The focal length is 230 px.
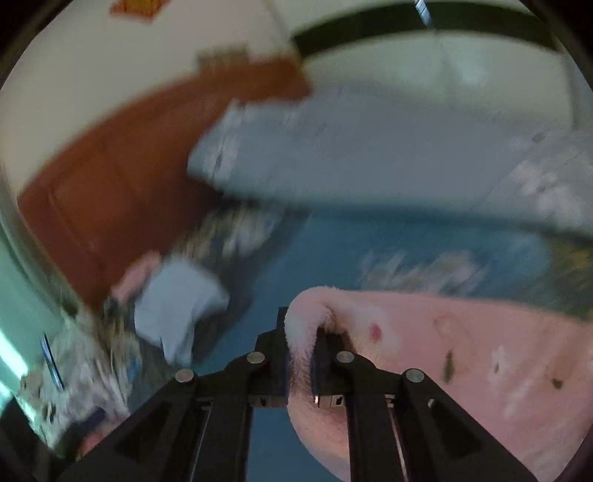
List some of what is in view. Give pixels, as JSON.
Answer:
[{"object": "fluffy pink garment", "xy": [463, 356]}]

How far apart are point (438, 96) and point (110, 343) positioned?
6.804 feet

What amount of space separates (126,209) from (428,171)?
929mm

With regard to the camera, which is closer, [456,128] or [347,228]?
[347,228]

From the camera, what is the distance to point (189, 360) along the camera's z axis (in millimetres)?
323

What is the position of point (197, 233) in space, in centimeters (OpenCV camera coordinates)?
(-37.0, -7.7, 80.5)

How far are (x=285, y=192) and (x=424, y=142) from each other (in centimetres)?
47.8

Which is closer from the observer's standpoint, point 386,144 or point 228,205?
point 386,144

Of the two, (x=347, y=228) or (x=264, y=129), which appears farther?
(x=264, y=129)

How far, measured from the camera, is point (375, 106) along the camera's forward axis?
0.922m

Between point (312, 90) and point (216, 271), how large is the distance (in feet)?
5.335

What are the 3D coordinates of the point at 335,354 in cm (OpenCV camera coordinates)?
(1.6, 3.9, 8.1)

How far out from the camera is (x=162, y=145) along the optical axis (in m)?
0.690

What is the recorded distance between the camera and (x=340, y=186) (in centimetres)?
53.1

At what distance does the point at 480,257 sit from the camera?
29.6 cm

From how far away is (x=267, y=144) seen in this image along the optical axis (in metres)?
0.693

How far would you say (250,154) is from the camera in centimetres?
67.2

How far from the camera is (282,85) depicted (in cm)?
112.1
